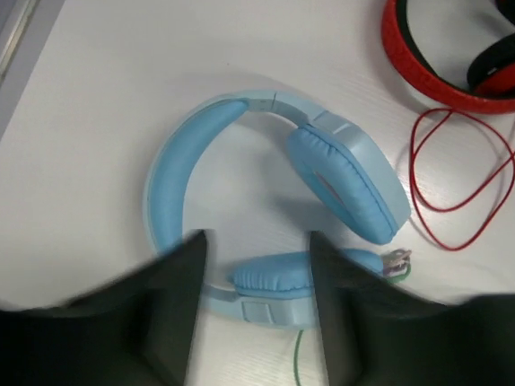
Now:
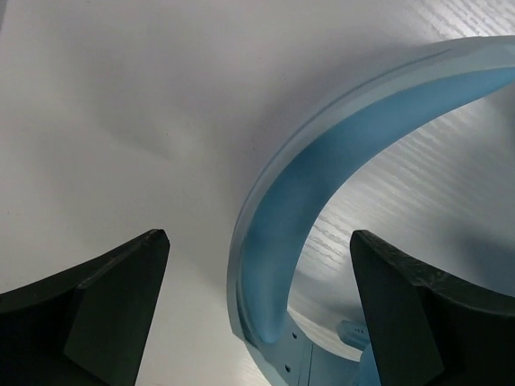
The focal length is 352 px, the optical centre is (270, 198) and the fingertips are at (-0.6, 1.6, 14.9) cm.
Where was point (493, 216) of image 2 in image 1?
[286, 186]
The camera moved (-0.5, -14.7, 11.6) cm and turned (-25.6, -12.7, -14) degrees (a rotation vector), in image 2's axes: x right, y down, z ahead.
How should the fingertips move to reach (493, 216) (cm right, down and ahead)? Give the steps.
Match in image 1: (286, 186)
Lens distortion: small
Corrected for the turn = (286, 186) rotated by (25.6, 12.7, 14) degrees = (399, 27)
Shift in y = 27 - 216 = -189 px
Pixels from centre = 27 - 198 = -171 px
Depth = (focal length * move down - pixels from centre * move ahead) / shift = (352 * (-14.7) - (-171) * 11.6) / (-189) = (-5174.4 - (-1983.6)) / (-189) = -3190.8 / (-189) = 16.9 cm
Right of the camera = (x - centre x) * depth / focal length = (493 - 270) * 16.9 / 352 = 10.7 cm
Down from the camera = (y - centre y) * depth / focal length = (216 - 198) * 16.9 / 352 = 0.9 cm
Offset = (right, down, depth) - fingertips = (10.7, 0.9, 16.9) - (-0.6, 1.6, 14.9) = (11.3, -0.7, 2.0) cm
Between the fingers? no
